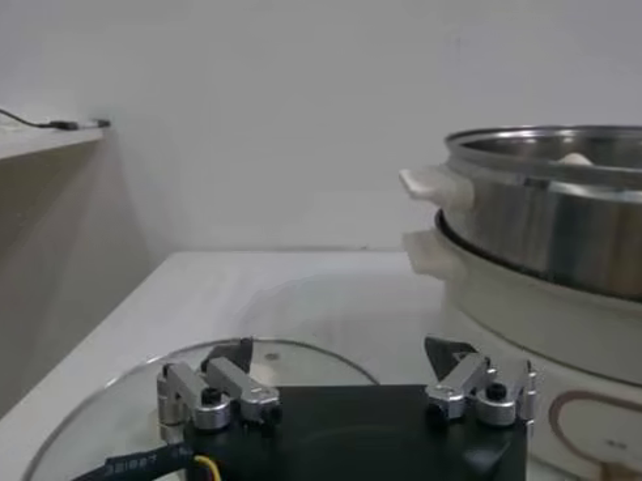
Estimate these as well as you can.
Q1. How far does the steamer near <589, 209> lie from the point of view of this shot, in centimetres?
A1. approximately 23.8 cm

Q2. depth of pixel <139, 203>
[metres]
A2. approximately 0.721 m

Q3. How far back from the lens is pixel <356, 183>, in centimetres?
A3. approximately 69.3 cm

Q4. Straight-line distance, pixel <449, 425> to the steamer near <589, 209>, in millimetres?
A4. approximately 160 mm

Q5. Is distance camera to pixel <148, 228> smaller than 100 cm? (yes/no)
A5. yes

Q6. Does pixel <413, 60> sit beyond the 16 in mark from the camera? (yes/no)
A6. yes

